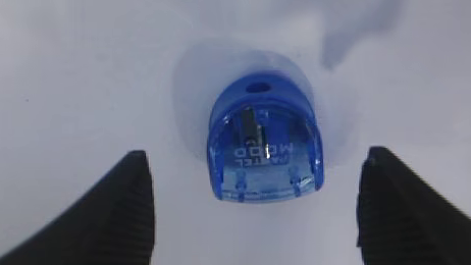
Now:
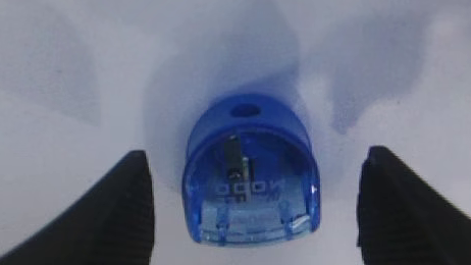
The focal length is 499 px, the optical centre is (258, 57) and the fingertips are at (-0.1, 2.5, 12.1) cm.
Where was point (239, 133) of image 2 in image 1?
[253, 106]
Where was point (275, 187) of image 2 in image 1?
[285, 150]
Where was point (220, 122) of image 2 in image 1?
[237, 97]
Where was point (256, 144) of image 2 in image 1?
[268, 115]
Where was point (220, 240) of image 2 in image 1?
[239, 197]
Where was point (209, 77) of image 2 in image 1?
[226, 62]
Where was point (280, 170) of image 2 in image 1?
[289, 137]
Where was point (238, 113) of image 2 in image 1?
[252, 90]
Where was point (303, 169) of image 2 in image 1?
[308, 137]
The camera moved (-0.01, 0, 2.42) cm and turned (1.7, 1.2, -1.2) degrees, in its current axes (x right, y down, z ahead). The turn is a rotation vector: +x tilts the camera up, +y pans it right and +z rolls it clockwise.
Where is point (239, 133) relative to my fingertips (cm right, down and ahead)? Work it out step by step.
Same point in image 1: (253, 106)
Lens distortion: small
Without the rotation = (253, 106) rotated by (-1.7, -1.2, 1.2) degrees = (241, 121)
Shift in y = 121 − 133 = -12 px
Pixels from centre = 121 − 57 = 64 px
Depth = (focal length × move down − pixels from centre × move ahead) / shift = (499 × 0 − 64 × 2.42) / (-12) = (0 − 154.88) / (-12) = -154.88 / (-12) = 12.9 cm
Right of the camera = (x − centre x) × depth / focal length = (239 − 258) × 12.9 / 499 = -0.5 cm
Down from the camera = (y − centre y) × depth / focal length = (133 − 57) × 12.9 / 499 = 2.0 cm
From the fingertips = (right, down, depth) − fingertips = (-0.5, 2.0, 12.9) − (-0.1, 2.5, 12.1) = (-0.4, -0.5, 0.8) cm
Between the fingers? maybe
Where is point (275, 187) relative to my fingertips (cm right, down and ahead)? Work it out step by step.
Same point in image 1: (285, 150)
Lens distortion: small
Without the rotation = (285, 150) rotated by (-1.7, -1.2, 1.2) degrees = (273, 166)
Shift in y = 166 − 187 = -21 px
Pixels from centre = 166 − 57 = 109 px
Depth = (focal length × move down − pixels from centre × move ahead) / shift = (499 × 0 − 109 × 2.42) / (-21) = (0 − 263.78) / (-21) = -263.78 / (-21) = 12.6 cm
Right of the camera = (x − centre x) × depth / focal length = (275 − 258) × 12.6 / 499 = 0.4 cm
Down from the camera = (y − centre y) × depth / focal length = (187 − 57) × 12.6 / 499 = 3.3 cm
From the fingertips = (right, down, depth) − fingertips = (0.4, 3.3, 12.6) − (-0.1, 2.5, 12.1) = (0.5, 0.8, 0.5) cm
Between the fingers? yes
